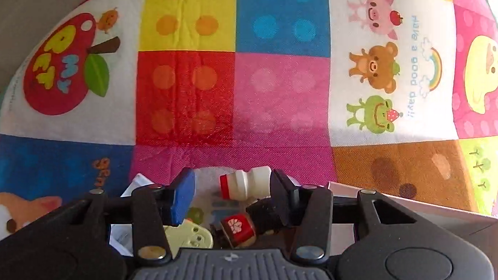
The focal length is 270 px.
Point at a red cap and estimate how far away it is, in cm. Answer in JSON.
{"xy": [225, 187], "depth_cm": 21.6}
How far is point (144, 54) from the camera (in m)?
0.258
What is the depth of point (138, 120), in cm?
25.9
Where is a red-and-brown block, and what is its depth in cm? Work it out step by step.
Pixel: (239, 228)
Edges: (225, 236), (254, 225)
Span in the image = √((254 - 225)² + (236 - 225)²) = 31 px
Actual span ≈ 2.3 cm
Distance = focal length × actual span / span in the image = 270 × 2.3 / 31 = 20.0 cm
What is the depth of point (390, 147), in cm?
26.0
